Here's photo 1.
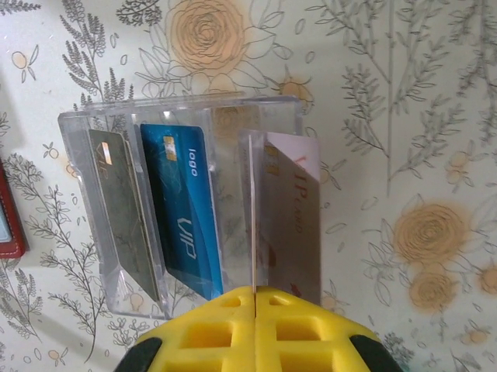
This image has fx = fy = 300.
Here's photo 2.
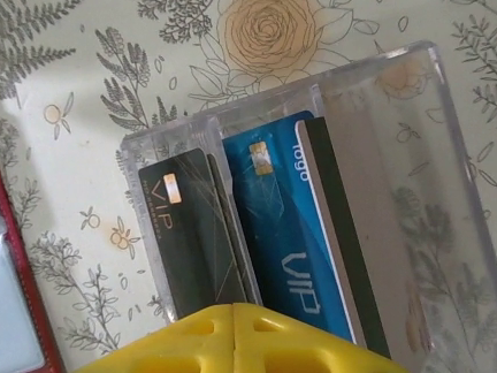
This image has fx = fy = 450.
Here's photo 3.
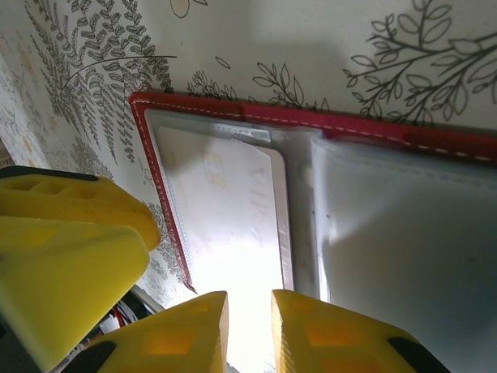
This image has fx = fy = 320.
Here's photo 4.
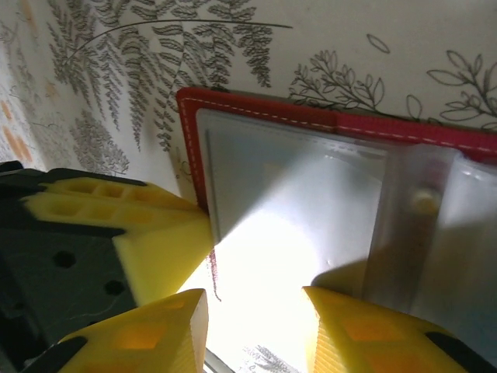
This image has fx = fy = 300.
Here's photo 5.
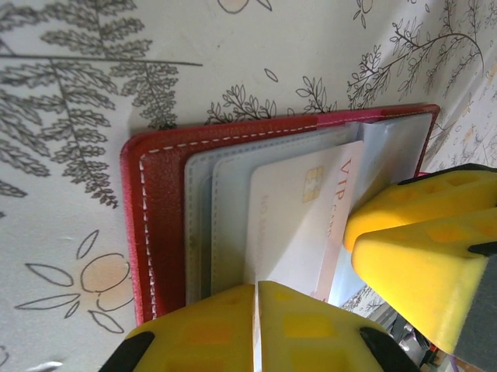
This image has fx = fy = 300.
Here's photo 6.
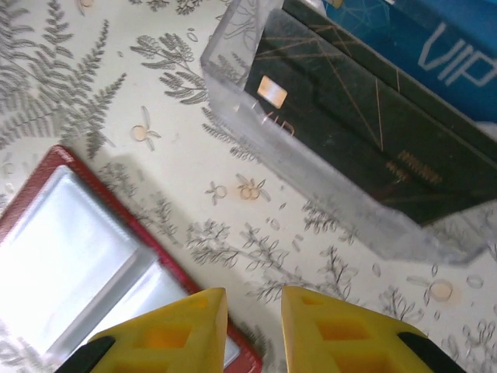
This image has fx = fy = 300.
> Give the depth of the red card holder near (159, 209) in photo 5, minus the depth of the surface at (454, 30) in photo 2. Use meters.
-0.114 m.
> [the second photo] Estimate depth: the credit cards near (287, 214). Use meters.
0.147 m.
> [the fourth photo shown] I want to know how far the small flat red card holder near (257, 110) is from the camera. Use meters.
0.085 m.
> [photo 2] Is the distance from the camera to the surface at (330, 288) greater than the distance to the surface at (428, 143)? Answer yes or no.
No.
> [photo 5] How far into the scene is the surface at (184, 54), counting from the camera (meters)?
0.061 m.
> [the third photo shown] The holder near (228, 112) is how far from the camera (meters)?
0.092 m.
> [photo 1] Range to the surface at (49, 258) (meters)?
0.201 m.
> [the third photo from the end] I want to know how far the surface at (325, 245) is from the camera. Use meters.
0.086 m.
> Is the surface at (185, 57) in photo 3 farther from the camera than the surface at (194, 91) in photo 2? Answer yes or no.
No.
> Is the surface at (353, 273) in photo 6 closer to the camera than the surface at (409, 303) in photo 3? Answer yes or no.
No.
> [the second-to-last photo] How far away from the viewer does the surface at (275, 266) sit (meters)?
0.101 m.
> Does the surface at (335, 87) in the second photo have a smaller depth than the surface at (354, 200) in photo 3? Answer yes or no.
No.
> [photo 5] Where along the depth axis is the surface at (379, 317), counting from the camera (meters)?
0.272 m.
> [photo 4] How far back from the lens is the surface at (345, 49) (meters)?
0.066 m.
